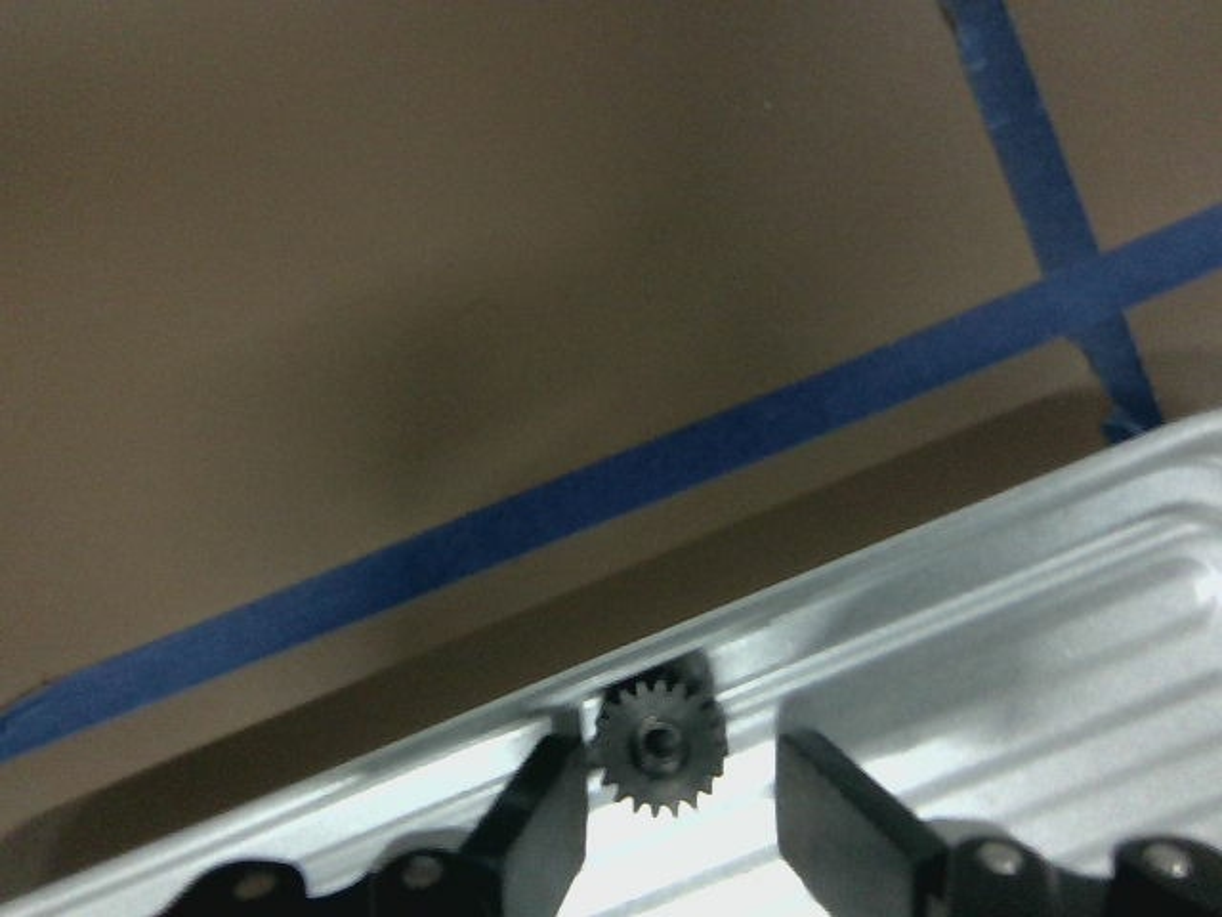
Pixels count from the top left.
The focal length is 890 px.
How wide do my fingers need to spread to hold the bearing gear, in centimetres? Return JSON.

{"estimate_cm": 2.2}

